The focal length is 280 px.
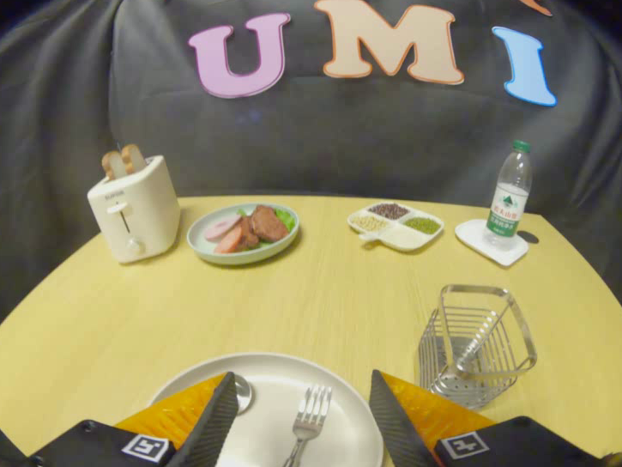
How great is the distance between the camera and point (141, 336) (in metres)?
0.309

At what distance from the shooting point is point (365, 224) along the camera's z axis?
21.01 inches

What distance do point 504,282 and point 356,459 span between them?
1.225 feet

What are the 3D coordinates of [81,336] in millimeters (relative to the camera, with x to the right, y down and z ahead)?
(-355, 166, 295)

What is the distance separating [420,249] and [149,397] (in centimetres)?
47.8

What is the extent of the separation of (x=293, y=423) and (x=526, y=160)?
52.9 cm

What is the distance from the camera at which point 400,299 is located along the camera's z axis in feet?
1.186

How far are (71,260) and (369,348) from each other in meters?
0.684

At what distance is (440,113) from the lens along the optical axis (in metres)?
0.566

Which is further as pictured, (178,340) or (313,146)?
(313,146)

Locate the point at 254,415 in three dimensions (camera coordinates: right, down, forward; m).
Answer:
(-0.054, 0.192, 0.206)

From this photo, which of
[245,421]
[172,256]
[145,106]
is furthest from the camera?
[145,106]

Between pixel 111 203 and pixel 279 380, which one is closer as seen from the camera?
pixel 279 380

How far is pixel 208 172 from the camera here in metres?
0.781

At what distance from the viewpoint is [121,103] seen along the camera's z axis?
676 millimetres

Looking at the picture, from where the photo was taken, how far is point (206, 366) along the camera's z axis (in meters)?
0.238

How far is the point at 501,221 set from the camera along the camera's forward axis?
0.416 metres
